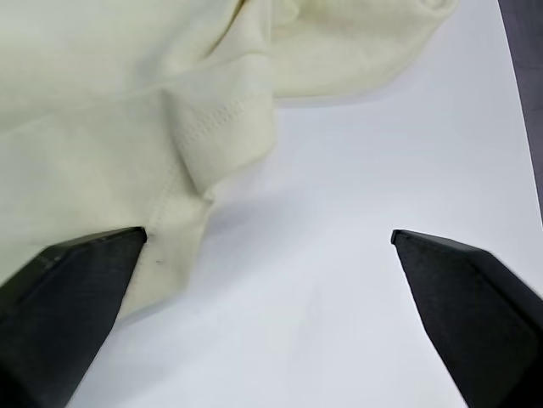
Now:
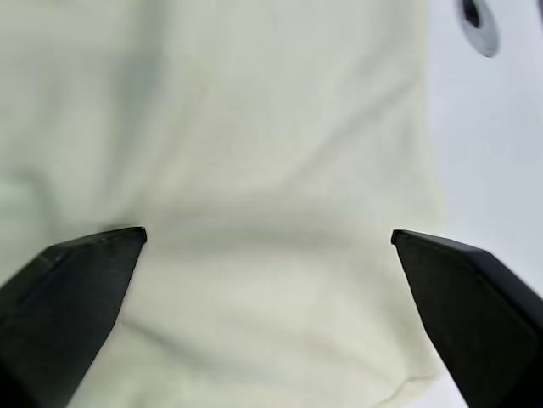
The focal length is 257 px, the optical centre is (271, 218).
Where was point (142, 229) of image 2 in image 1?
on the gripper
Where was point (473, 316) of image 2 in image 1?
on the gripper
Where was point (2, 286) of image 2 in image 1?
on the gripper
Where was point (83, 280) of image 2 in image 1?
on the gripper
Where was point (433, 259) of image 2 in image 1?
on the gripper
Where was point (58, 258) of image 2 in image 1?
on the gripper
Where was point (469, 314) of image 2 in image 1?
on the gripper
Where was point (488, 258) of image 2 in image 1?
on the gripper
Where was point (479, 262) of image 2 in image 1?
on the gripper
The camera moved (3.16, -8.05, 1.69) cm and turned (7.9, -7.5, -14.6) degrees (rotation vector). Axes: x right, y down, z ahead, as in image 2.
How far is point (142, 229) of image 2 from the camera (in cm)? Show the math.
Same point in image 1: it moves with the camera, so can't triangulate
Depth ≈ 9.0 cm
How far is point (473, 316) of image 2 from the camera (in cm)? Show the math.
Same point in image 1: it moves with the camera, so can't triangulate
Depth ≈ 6.0 cm
